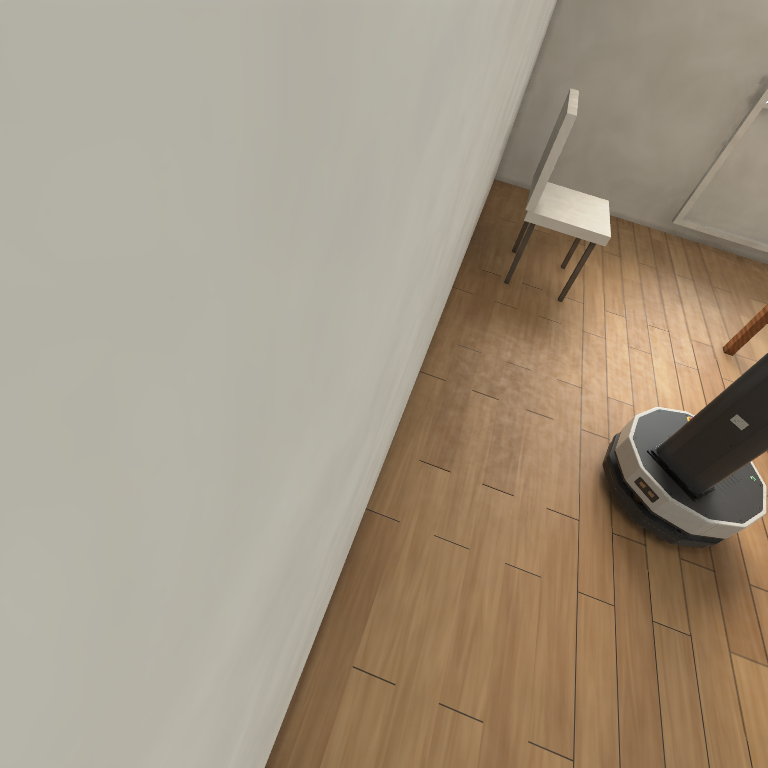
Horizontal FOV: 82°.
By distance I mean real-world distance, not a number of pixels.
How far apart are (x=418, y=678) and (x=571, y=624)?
58.5 centimetres

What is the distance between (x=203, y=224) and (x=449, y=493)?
5.966ft

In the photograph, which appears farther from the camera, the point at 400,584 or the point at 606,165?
the point at 606,165

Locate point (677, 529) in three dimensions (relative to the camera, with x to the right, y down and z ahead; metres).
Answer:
(1.161, 0.575, 1.756)

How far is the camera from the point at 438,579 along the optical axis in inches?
62.42

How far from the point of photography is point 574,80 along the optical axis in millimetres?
3319

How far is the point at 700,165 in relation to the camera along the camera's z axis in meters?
3.434

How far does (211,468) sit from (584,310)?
10.044ft

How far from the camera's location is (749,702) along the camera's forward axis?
149.1cm

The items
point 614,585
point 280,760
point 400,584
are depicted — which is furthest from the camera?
point 614,585

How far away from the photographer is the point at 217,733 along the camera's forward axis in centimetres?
32.1

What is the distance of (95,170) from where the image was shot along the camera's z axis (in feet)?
0.210

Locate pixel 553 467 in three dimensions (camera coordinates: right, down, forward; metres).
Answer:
(0.761, 0.375, 1.993)

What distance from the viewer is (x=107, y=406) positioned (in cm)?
8.4

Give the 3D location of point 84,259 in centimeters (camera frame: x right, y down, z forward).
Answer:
(-4.6, -1.9, 6.8)

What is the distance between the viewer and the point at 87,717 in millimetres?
120

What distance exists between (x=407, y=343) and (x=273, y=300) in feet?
2.112

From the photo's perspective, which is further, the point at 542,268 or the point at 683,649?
the point at 542,268

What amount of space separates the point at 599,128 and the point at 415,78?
4.104 metres

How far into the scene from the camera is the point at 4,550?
72mm

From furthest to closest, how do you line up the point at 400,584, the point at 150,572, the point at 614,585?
the point at 614,585, the point at 400,584, the point at 150,572

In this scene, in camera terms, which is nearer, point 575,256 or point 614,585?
point 614,585

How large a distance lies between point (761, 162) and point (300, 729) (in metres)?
4.514
